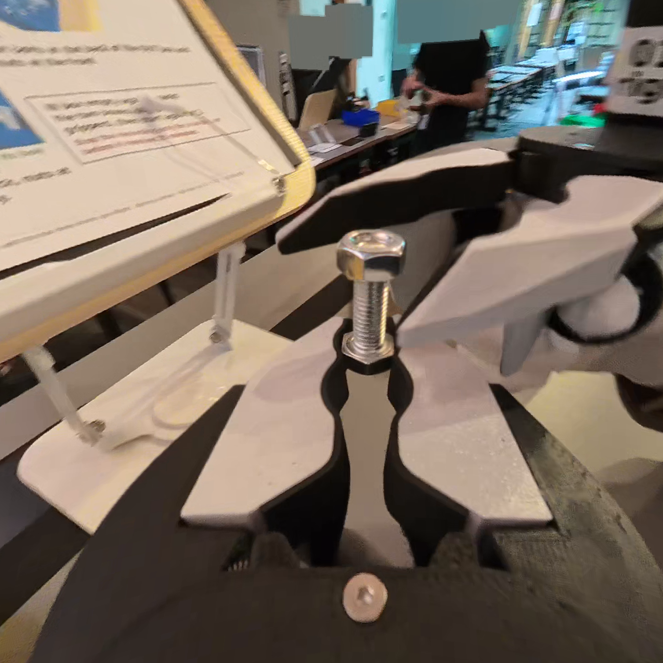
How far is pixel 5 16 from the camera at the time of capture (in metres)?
0.218

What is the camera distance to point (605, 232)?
0.263ft

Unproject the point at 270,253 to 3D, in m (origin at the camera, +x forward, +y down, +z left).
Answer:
(0.572, -0.120, 0.090)

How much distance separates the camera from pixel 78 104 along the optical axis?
224mm

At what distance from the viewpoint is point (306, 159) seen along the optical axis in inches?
12.62

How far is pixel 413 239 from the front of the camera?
5.63 inches

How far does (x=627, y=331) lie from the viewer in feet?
0.360

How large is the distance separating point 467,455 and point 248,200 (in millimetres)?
221

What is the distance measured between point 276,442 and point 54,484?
30.1 centimetres

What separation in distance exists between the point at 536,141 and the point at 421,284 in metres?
0.071

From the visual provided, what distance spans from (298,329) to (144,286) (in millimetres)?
216

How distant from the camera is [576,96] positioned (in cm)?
357.4

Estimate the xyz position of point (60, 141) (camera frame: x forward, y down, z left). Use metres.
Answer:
(0.211, -0.100, 0.142)

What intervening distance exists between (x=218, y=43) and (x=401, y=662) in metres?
0.387

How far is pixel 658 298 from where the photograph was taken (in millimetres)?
105

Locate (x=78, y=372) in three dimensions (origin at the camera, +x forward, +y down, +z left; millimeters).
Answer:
(386, 43, 252)

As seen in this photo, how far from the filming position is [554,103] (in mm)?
3081
